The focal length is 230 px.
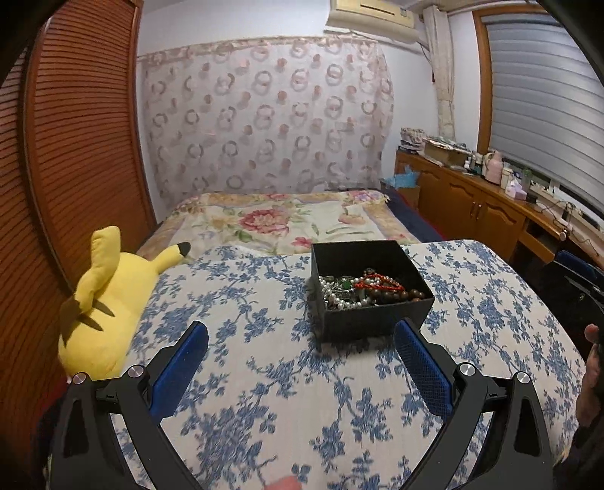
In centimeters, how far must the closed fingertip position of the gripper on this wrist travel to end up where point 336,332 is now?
12.5

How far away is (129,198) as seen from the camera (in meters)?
0.881

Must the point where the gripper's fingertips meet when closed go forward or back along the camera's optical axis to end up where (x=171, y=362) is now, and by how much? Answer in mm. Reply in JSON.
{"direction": "back", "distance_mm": 59}

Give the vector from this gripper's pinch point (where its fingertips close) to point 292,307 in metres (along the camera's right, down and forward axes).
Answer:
(-0.012, 0.032, 0.170)

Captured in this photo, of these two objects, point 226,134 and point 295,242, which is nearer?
point 295,242

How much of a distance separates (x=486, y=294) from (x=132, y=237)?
1.303m

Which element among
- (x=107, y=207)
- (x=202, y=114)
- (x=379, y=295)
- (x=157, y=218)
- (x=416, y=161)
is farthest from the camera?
(x=157, y=218)

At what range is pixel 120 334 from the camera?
1.232ft

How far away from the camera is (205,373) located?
215mm

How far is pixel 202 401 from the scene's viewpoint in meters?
0.186

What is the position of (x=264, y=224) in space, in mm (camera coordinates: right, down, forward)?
(-183, -158, 1136)

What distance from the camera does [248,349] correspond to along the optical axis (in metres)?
0.245

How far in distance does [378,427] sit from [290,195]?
1.389 m

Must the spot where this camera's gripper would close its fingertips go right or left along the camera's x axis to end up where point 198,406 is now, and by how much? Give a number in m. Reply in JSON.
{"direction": "left", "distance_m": 0.104}

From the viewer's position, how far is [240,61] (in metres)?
1.405

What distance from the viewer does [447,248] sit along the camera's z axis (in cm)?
40.9

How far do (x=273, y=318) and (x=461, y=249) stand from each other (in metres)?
0.403

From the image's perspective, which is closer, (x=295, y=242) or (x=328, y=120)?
(x=295, y=242)

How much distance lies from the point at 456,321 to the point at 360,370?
161 millimetres

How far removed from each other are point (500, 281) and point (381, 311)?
30.7 centimetres

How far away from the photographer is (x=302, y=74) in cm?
156.1

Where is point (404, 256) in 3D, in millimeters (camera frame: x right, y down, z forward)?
(142, 1, 300)

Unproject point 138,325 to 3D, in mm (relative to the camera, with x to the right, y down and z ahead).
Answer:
(-230, 98, 257)

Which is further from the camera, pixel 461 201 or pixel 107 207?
pixel 461 201

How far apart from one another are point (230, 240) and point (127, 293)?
573mm

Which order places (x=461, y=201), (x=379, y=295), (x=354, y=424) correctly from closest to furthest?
(x=354, y=424) → (x=379, y=295) → (x=461, y=201)

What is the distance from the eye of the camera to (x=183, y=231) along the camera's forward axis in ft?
3.285
